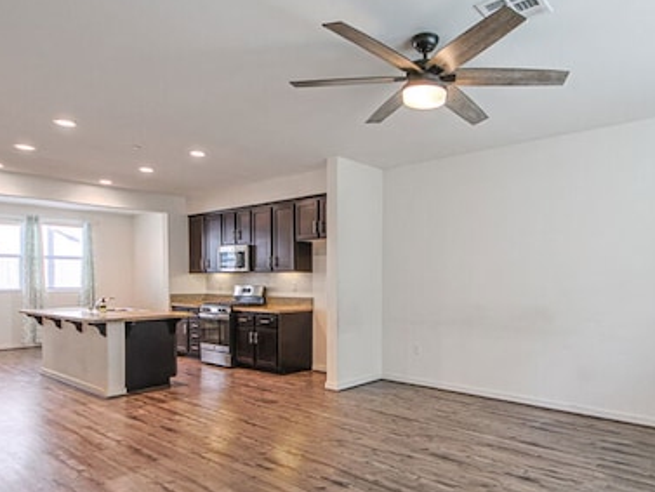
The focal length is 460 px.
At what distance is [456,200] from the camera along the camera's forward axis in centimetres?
513

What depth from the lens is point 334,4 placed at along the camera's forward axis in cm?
239

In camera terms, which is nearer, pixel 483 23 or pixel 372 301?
pixel 483 23

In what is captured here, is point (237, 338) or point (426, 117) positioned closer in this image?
point (426, 117)

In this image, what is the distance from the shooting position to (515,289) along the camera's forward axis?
457 centimetres

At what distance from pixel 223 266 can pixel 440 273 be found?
3.72 m

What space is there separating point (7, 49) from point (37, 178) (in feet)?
14.0

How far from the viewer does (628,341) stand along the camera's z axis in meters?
3.78

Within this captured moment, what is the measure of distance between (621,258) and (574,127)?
49.9 inches

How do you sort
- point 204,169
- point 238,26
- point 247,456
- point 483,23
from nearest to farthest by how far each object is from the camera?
point 483,23, point 238,26, point 247,456, point 204,169

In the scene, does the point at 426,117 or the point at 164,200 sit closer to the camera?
the point at 426,117

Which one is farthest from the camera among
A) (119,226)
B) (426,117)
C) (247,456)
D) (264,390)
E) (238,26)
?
(119,226)

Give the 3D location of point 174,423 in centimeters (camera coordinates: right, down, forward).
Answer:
(-133, 159, 419)

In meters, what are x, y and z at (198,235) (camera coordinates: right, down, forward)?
(-2.13, -0.13, 8.25)

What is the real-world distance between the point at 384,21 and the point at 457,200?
9.61 feet

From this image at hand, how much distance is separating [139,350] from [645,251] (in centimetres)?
526

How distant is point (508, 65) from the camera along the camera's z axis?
2914mm

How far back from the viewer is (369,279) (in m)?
5.65

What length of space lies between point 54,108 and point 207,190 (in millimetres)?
3721

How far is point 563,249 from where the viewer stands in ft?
13.9

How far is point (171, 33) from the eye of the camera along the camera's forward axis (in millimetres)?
2802

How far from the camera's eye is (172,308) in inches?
318

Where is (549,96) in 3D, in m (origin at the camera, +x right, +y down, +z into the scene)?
(1.70, -1.12, 3.40)
